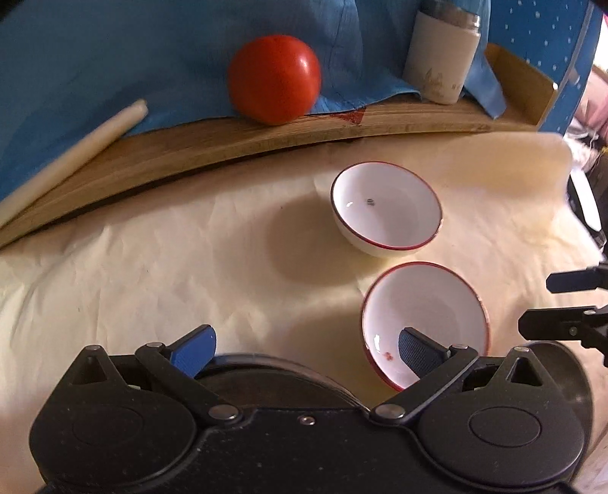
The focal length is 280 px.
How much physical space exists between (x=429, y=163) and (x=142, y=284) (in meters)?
0.293

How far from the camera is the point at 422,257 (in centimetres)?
22.2

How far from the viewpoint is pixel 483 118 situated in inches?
9.40

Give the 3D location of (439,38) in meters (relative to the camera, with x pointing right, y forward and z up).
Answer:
(0.122, 0.179, 0.206)

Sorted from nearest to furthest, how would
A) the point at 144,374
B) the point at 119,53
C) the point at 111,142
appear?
1. the point at 144,374
2. the point at 119,53
3. the point at 111,142

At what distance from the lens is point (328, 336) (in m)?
0.188

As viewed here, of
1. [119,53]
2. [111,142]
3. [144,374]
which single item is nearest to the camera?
[144,374]

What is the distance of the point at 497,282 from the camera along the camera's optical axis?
211mm

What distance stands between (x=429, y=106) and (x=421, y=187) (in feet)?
0.317

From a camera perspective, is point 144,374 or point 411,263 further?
point 411,263

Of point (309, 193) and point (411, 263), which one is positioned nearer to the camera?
point (411, 263)

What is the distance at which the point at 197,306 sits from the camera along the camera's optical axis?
0.639ft

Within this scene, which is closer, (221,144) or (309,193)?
(221,144)

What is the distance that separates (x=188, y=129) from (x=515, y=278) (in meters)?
0.316

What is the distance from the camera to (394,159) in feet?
0.875

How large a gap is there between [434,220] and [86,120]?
31.4 centimetres

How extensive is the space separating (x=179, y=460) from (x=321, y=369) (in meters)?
0.145

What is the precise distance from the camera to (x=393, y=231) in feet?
0.757

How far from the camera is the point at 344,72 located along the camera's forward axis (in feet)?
0.756

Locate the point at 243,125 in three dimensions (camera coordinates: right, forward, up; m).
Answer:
(-0.049, 0.200, 0.107)

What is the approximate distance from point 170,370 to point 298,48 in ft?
0.673

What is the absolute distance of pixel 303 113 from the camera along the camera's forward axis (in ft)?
0.642

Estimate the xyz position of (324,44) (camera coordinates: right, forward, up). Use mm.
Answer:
(16, 198, 193)
